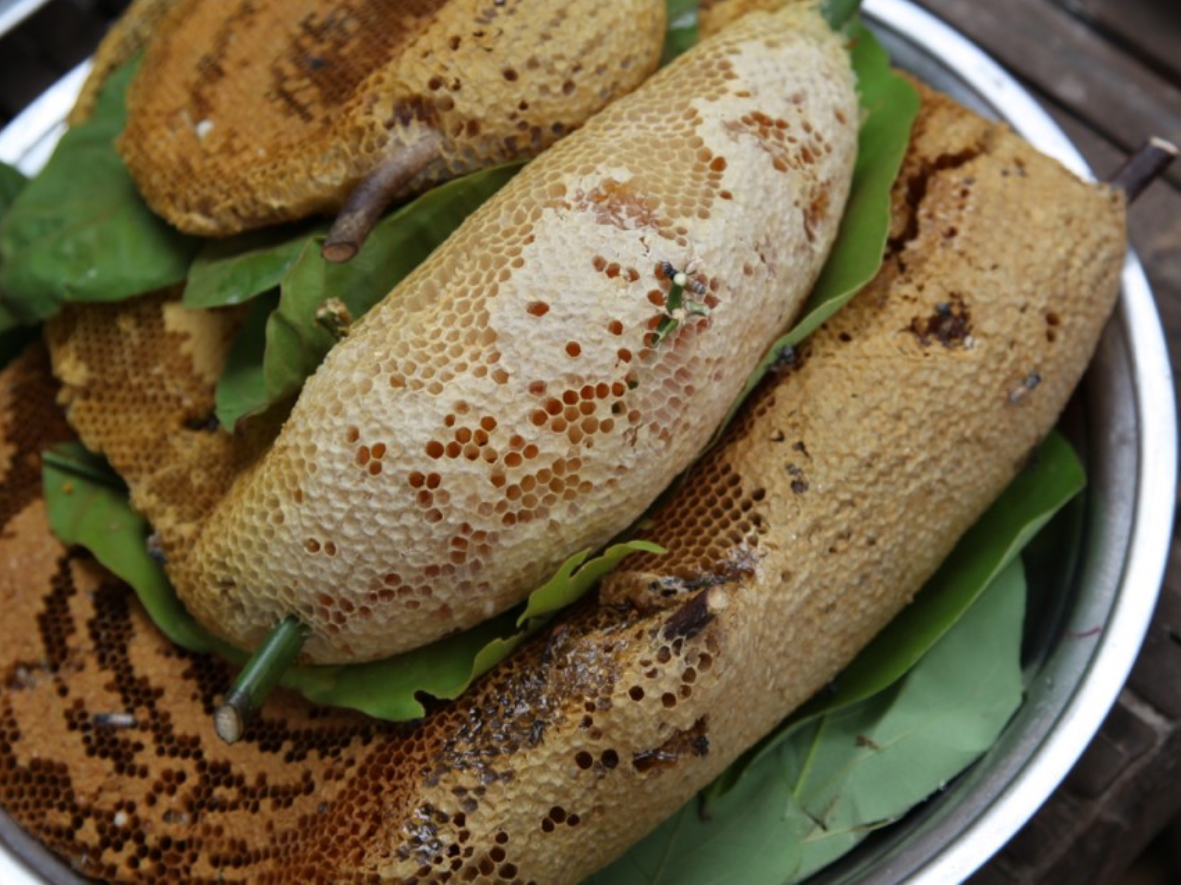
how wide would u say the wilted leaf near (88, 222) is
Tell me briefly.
Around 0.057m across.
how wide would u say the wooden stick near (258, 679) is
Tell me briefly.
Around 0.007m across.
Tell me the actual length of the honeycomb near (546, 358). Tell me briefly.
My estimate is 0.156m.
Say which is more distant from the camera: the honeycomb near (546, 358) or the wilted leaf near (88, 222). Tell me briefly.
The wilted leaf is further.
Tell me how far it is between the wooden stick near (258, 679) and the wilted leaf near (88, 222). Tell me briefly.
Around 0.114m.
